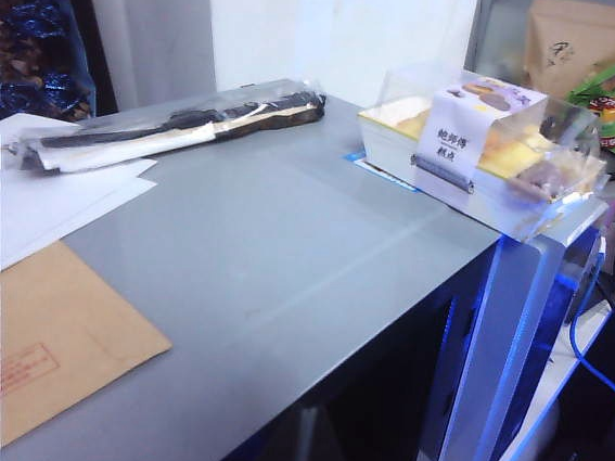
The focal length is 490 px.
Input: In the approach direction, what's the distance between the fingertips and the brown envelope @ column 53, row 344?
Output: 2.7 inches
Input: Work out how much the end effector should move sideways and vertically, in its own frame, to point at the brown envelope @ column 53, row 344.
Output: 4.0 inches left / 2.0 inches down
